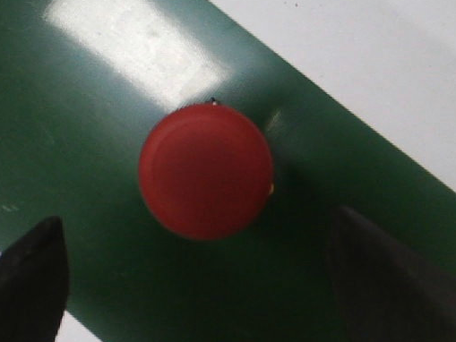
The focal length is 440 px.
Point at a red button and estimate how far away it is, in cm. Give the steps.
Location: (205, 166)
Endpoints: (184, 108), (227, 236)
Span in the image = √((227 − 184)² + (236 − 108)²) = 135 px
Actual span ≈ 4.2 cm
Distance from the camera = focal length × actual span ÷ span in the image = 440 × 4.2 ÷ 135 = 13.7 cm
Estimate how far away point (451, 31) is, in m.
0.259
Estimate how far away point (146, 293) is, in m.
0.201
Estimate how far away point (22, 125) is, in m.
0.208
